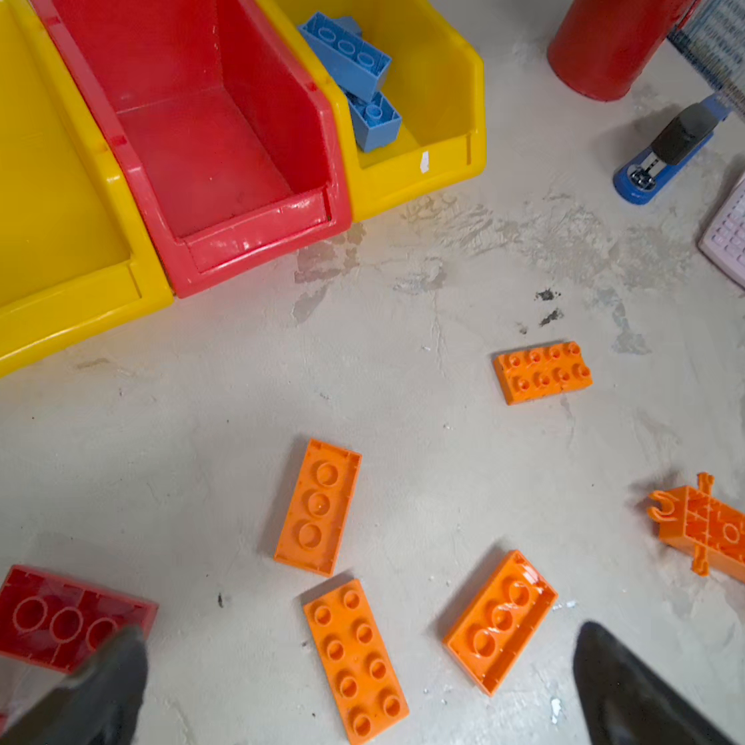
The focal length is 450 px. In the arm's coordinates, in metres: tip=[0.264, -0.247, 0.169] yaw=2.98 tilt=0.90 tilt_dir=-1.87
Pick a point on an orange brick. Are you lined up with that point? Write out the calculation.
Orange brick: at (373, 707)
Spot straight below the gripper: (305, 621)
Offset right in the image ≈ 0.034 m
Offset up in the image ≈ -0.036 m
Image right, in the arm's axes = (cos(yaw), sin(yaw)) = (cos(2.98), sin(2.98)) = (-0.987, 0.161)
Image up, in the arm's axes = (-sin(yaw), cos(yaw)) = (-0.161, -0.987)
Move = offset right × image right + offset up × image up = 0.034 × (-0.987, 0.161) + (-0.036) × (-0.161, -0.987) = (-0.028, 0.041) m
New position = tip + move = (0.264, -0.247) + (-0.028, 0.041) = (0.236, -0.206) m
Length of the move = √((-0.028)² + 0.041²) = 0.050 m
Lined up (within 0.02 m)? 0.050 ≥ 0.02, so no
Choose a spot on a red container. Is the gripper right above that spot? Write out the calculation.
Red container: at (208, 107)
Spot straight below the gripper: (305, 621)
Offset right in the image ≈ -0.087 m
Offset up in the image ≈ 0.332 m
Image right, in the arm's axes = (cos(yaw), sin(yaw)) = (cos(2.98), sin(2.98)) = (-0.987, 0.161)
Image up, in the arm's axes = (-sin(yaw), cos(yaw)) = (-0.161, -0.987)
Move = offset right × image right + offset up × image up = -0.087 × (-0.987, 0.161) + 0.332 × (-0.161, -0.987) = (0.032, -0.342) m
New position = tip + move = (0.264, -0.247) + (0.032, -0.342) = (0.296, -0.589) m
Length of the move = √(0.032² + (-0.342)²) = 0.343 m
Lined up (within 0.02 m)? 0.343 ≥ 0.02, so no
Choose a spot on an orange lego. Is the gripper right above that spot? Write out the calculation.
Orange lego: at (733, 543)
Spot straight below the gripper: (305, 621)
Offset right in the image ≈ 0.257 m
Offset up in the image ≈ 0.036 m
Image right, in the arm's axes = (cos(yaw), sin(yaw)) = (cos(2.98), sin(2.98)) = (-0.987, 0.161)
Image up, in the arm's axes = (-sin(yaw), cos(yaw)) = (-0.161, -0.987)
Move = offset right × image right + offset up × image up = 0.257 × (-0.987, 0.161) + 0.036 × (-0.161, -0.987) = (-0.259, 0.006) m
New position = tip + move = (0.264, -0.247) + (-0.259, 0.006) = (0.005, -0.241) m
Length of the move = √((-0.259)² + 0.006²) = 0.259 m
Lined up (within 0.02 m)? 0.259 ≥ 0.02, so no
